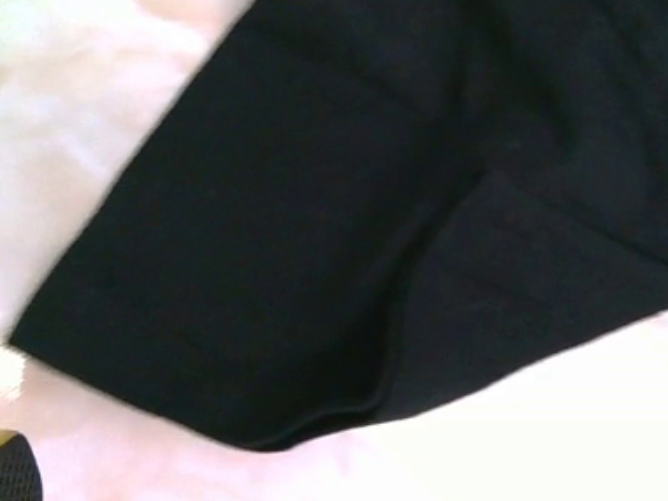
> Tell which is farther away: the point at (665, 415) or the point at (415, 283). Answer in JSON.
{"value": "point at (665, 415)"}
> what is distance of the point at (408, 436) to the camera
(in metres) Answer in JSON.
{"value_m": 0.21}
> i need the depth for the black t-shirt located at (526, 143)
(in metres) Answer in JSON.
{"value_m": 0.21}
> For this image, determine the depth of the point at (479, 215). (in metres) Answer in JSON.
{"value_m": 0.20}
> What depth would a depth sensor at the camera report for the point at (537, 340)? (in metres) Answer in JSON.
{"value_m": 0.22}
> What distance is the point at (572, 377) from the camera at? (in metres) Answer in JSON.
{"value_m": 0.23}
